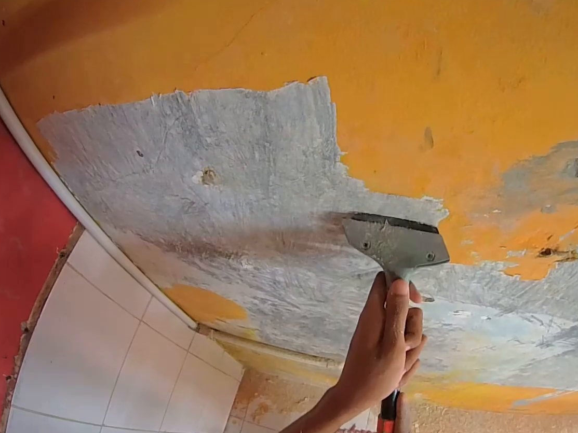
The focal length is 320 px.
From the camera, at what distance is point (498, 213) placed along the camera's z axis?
233 millimetres

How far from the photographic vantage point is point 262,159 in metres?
0.290

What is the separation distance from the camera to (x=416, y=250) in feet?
0.906

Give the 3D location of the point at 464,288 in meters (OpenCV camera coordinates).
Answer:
(0.218, 0.087, 0.348)

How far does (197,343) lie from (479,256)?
3.317 ft

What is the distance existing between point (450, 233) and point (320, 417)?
0.222 m

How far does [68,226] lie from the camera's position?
505mm

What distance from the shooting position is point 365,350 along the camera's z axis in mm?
262

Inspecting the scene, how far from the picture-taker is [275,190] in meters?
0.321

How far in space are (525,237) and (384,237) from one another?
0.141m

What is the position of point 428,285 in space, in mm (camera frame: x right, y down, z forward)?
(174, 85, 368)

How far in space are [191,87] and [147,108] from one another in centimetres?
6.4

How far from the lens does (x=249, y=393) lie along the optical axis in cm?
144.9

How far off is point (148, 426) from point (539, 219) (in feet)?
3.536

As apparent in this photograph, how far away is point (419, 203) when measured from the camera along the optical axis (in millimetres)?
263

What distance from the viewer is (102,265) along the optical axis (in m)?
0.588

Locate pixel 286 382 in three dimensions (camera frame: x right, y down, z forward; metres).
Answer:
(-0.032, 0.825, 1.452)
